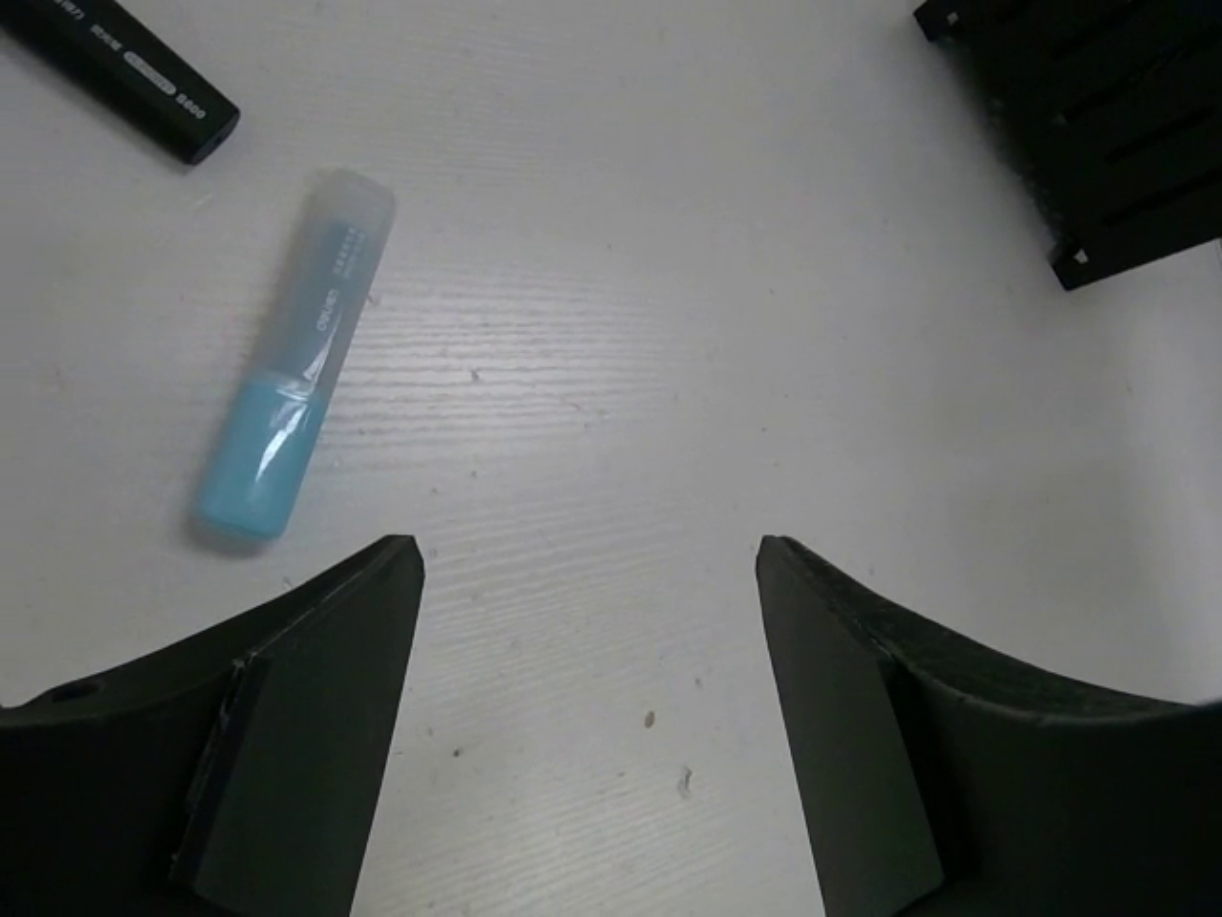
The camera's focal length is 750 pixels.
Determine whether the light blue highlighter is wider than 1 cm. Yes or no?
Yes

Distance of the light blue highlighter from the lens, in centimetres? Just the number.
20.1

